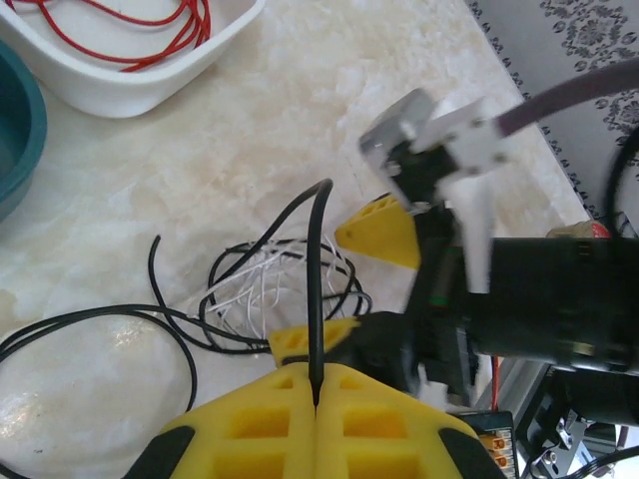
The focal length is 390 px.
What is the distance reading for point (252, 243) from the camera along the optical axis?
0.921ft

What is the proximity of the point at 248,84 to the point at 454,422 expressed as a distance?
29.8 cm

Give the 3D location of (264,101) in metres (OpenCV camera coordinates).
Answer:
(-0.039, -0.113, 0.313)

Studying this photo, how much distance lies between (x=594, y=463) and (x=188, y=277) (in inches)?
15.90

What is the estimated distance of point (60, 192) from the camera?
22.8cm

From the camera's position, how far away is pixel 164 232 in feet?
0.83

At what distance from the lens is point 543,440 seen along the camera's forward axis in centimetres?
37.3

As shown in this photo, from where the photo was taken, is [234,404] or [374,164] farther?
[374,164]

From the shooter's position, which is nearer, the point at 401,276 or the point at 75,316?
the point at 75,316

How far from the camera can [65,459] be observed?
0.20 m

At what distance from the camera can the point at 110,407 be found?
0.22 metres

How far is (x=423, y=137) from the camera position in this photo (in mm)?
137

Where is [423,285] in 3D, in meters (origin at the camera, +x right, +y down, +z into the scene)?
(0.046, 0.018, 0.163)

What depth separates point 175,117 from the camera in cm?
27.3

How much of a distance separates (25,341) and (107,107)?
13.7cm

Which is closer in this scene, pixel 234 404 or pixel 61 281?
pixel 234 404

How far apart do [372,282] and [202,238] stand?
143 mm
